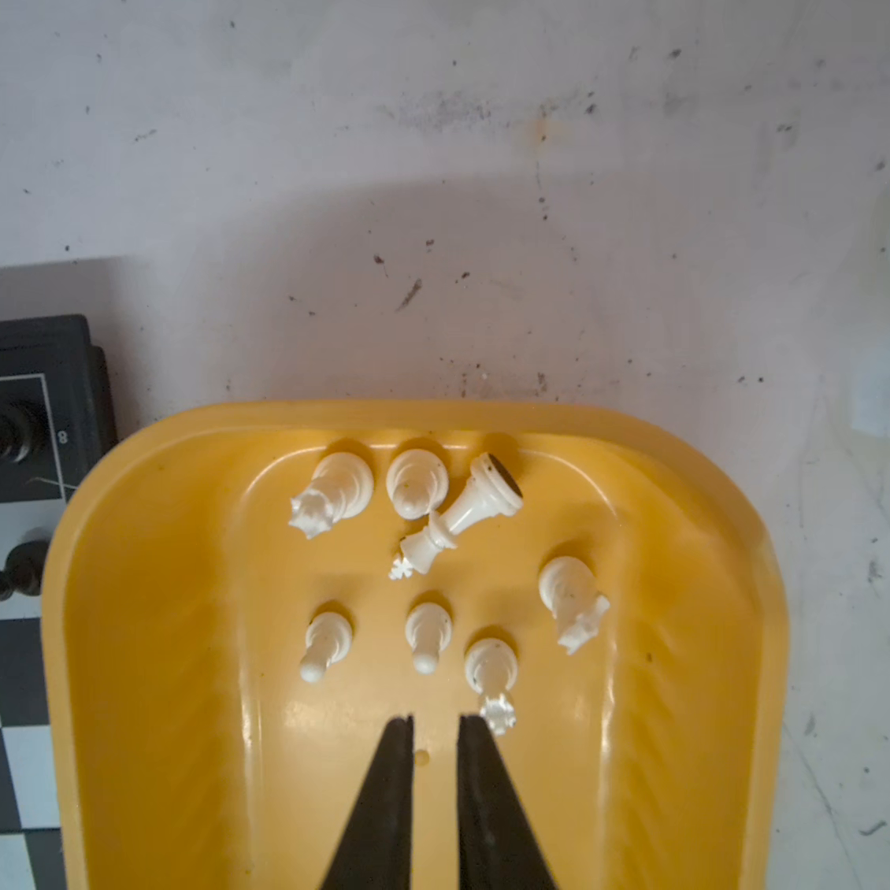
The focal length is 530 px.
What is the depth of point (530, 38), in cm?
15.6
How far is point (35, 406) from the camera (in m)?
0.158
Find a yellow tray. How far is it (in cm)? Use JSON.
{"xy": [150, 599], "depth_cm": 14.6}
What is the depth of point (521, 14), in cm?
15.5
